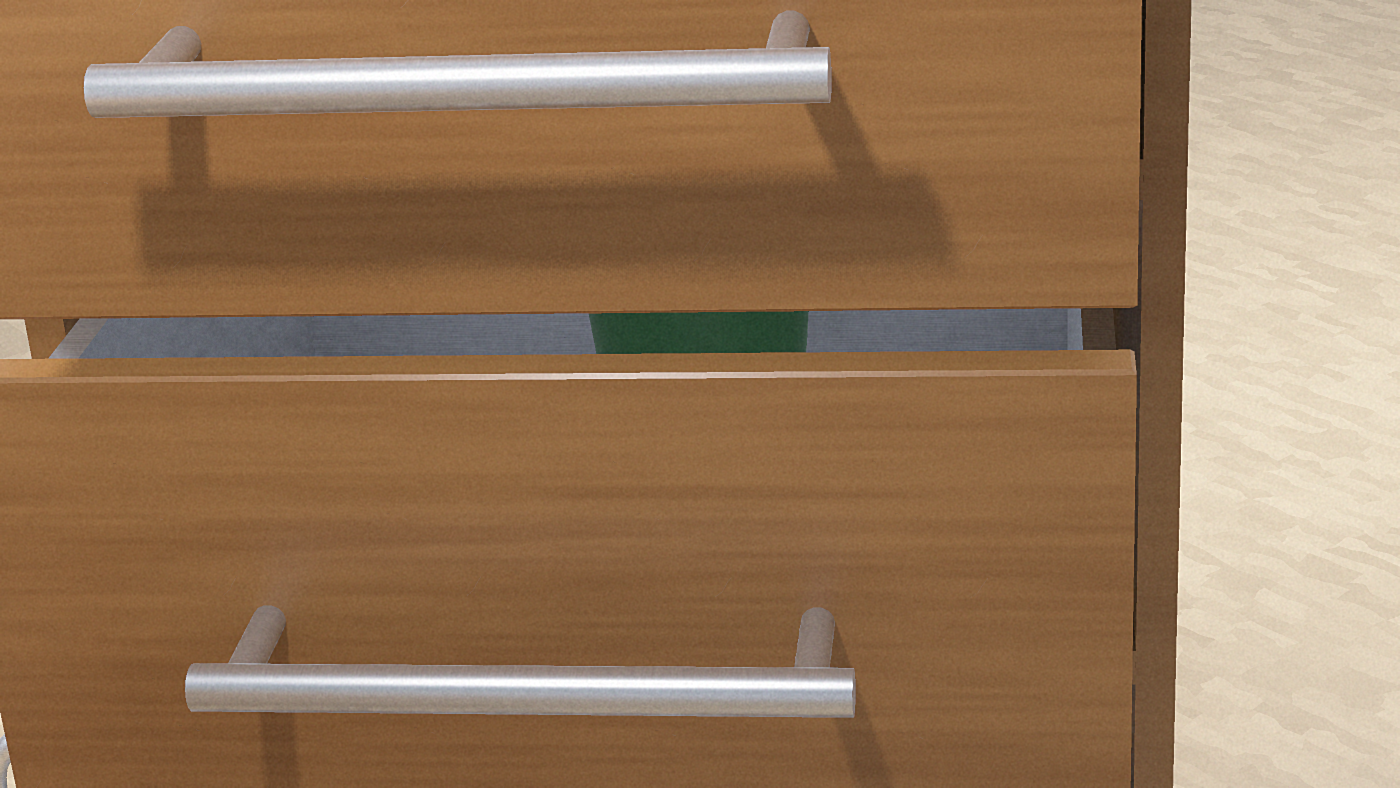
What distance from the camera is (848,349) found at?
855 mm

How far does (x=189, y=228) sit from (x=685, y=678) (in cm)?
14.8

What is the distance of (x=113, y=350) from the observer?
0.683 m

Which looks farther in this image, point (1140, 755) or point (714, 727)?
point (1140, 755)

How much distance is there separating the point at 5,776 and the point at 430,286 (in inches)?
24.37

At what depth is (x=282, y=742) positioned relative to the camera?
2.053ft

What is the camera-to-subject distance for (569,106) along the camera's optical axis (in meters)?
0.511

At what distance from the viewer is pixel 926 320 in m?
0.847

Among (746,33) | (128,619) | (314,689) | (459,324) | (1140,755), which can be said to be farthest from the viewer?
(459,324)

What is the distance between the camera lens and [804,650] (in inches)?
22.70

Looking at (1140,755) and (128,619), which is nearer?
(128,619)

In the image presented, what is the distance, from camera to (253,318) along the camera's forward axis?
807mm

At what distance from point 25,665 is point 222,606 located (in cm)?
5.5

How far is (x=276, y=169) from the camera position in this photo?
561mm

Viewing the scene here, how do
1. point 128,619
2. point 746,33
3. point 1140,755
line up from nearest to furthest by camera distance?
point 746,33 → point 128,619 → point 1140,755

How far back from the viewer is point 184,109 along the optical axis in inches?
20.44

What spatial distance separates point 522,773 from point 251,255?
145 mm

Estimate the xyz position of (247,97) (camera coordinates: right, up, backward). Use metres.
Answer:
(-0.091, 0.060, -0.516)

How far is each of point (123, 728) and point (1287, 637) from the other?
758 mm

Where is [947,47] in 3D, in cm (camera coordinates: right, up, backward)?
(5.1, 7.2, -53.2)

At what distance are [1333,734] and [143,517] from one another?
28.48 inches

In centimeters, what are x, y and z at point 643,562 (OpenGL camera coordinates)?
(-1.3, -3.9, -59.2)
